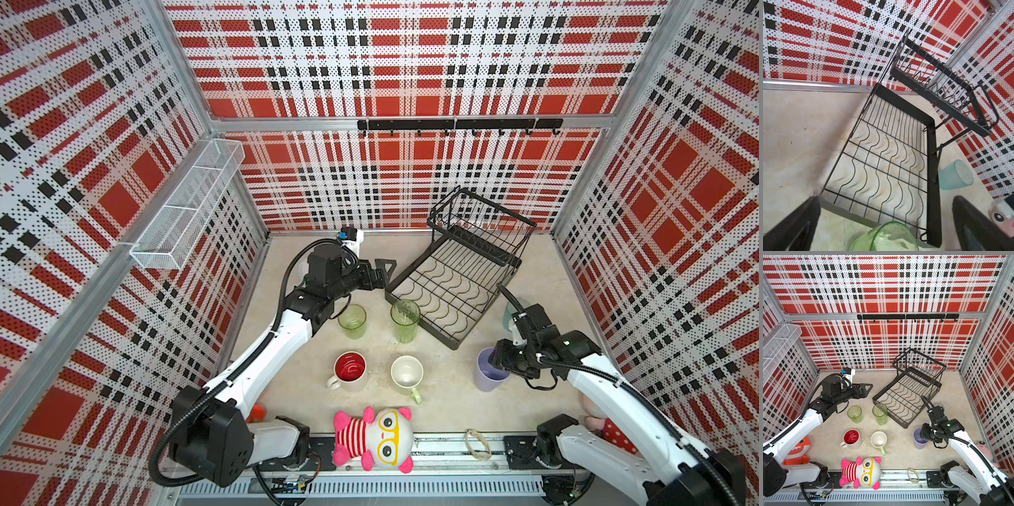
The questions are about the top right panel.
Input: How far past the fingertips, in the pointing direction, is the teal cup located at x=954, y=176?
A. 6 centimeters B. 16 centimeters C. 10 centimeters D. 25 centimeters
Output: D
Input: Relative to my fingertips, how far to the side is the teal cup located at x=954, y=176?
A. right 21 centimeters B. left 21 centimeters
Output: A
